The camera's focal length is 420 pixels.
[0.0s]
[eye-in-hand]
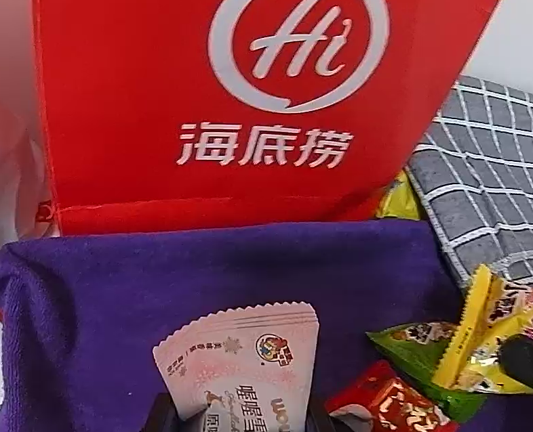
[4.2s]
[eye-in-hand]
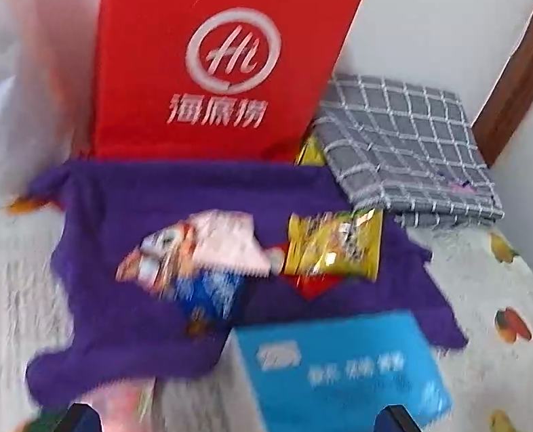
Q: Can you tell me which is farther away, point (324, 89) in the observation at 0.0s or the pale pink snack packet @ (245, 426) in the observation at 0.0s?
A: point (324, 89) in the observation at 0.0s
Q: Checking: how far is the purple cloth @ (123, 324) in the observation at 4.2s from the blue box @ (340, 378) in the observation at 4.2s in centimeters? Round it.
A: 15
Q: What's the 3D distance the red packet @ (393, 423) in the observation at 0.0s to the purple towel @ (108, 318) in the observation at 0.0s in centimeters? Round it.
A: 17
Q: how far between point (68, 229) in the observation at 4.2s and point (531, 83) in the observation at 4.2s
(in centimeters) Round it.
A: 78
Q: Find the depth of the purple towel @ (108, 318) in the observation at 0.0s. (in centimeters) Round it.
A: 21
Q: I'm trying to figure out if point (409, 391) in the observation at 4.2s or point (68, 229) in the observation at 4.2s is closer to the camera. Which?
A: point (409, 391) in the observation at 4.2s
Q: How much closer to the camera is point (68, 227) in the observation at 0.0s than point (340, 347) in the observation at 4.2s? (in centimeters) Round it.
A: 5
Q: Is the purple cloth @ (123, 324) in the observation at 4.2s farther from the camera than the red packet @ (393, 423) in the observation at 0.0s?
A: yes
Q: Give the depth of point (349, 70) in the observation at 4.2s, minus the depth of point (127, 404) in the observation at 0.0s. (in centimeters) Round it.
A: 38
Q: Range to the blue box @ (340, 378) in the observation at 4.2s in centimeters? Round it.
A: 24
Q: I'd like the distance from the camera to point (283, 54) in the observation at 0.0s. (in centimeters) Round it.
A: 18
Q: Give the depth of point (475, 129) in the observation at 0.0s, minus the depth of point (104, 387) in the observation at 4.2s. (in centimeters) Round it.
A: 15
